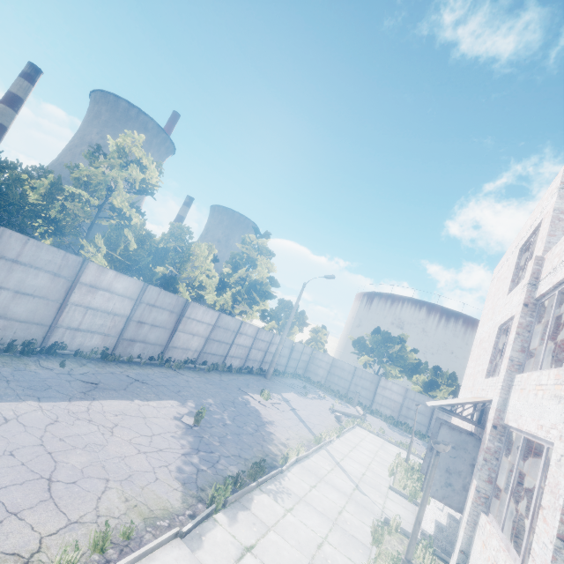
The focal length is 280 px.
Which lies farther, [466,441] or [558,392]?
[466,441]

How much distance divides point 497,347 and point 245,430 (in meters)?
10.4

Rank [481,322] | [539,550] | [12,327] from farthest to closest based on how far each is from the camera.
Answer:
[481,322] > [12,327] > [539,550]

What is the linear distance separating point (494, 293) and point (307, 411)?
12.8 meters

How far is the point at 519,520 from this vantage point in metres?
7.18

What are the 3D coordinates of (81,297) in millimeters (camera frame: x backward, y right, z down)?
(-11555, -8215, 632)

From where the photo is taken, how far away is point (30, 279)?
10.0 m

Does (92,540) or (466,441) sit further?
(466,441)

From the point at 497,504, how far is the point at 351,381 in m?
27.2

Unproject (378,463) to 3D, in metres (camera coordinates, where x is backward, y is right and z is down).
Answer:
(-13.80, 4.72, 8.91)

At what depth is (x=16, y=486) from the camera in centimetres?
476

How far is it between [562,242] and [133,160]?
1702cm

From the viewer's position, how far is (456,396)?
34.3m

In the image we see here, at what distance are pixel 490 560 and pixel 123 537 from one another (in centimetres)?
699

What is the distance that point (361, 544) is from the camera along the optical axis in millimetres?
7047

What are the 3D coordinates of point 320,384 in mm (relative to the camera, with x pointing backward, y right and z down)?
(-32938, 4477, 11991)

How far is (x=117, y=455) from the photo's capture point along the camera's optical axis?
21.6 feet

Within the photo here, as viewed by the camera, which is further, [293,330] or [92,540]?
[293,330]

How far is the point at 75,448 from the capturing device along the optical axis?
624 cm

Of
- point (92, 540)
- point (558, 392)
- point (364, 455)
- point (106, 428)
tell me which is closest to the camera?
point (92, 540)

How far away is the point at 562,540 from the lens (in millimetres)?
3502

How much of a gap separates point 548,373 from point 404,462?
11.8 m

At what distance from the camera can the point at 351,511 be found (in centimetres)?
838
